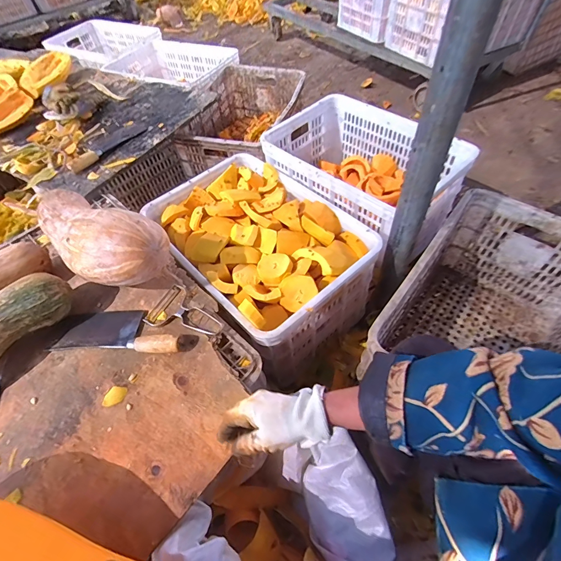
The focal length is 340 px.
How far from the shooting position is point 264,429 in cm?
40.3

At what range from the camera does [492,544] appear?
357 mm

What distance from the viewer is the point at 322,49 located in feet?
6.727

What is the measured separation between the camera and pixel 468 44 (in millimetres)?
443

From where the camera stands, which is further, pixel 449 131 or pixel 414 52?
pixel 414 52

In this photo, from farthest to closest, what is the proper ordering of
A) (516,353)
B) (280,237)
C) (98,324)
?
(280,237) → (98,324) → (516,353)

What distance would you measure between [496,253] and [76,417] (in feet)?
3.262

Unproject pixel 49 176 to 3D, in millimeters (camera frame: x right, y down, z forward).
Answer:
(-619, -280, 902)

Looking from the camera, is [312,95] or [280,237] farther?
[312,95]

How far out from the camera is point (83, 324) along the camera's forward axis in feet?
2.081

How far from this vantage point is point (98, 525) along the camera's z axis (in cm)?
45.9

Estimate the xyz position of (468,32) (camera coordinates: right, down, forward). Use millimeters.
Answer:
(238, -314, 425)

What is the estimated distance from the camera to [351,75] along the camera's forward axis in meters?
1.867

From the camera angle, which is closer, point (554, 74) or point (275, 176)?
point (275, 176)

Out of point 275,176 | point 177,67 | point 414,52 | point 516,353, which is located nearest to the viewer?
point 516,353

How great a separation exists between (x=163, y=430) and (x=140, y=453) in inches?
1.70

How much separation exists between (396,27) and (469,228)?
115.1 centimetres

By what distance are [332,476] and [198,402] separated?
9.78 inches

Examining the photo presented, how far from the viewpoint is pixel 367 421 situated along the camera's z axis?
1.244 feet

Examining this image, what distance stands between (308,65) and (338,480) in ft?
6.661

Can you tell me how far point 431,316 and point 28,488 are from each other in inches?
35.53

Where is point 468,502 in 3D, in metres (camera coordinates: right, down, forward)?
(0.209, 0.248, 0.375)

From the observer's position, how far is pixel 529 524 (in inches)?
13.72
